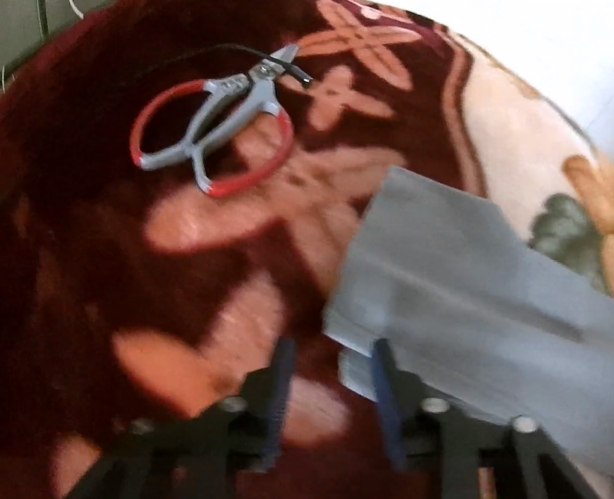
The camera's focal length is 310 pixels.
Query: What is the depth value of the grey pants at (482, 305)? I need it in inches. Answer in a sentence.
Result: The grey pants at (482, 305) is at a depth of 6.0 inches.
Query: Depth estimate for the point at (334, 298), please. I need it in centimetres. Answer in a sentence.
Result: In this image, the depth of the point at (334, 298) is roughly 15.0 centimetres.
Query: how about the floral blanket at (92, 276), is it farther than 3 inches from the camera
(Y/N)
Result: Y.
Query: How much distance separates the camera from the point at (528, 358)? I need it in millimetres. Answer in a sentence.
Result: The camera is separated from the point at (528, 358) by 139 millimetres.
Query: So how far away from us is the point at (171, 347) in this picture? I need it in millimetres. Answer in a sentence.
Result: Along the camera's viewing axis, the point at (171, 347) is 121 millimetres out.
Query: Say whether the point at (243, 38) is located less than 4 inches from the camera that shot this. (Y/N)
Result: N.
